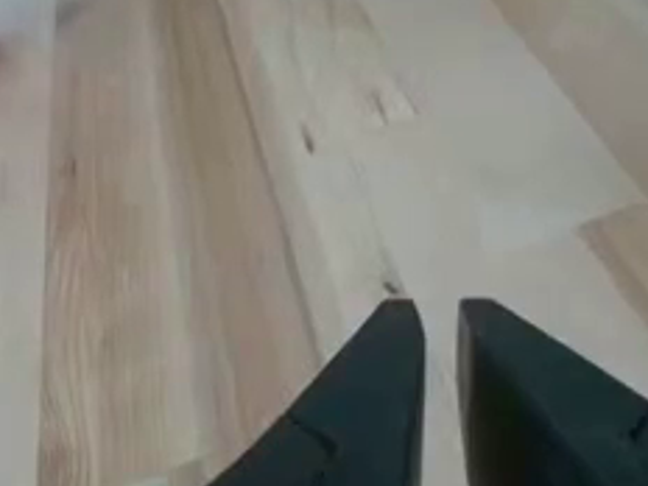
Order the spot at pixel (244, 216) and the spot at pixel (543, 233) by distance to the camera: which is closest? spot at pixel (543, 233)
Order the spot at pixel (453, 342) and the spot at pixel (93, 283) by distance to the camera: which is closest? spot at pixel (453, 342)
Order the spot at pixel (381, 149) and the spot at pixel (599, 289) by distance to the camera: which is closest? spot at pixel (599, 289)
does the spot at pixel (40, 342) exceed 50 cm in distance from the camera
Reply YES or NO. NO.
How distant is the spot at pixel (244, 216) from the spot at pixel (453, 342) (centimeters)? 8.7
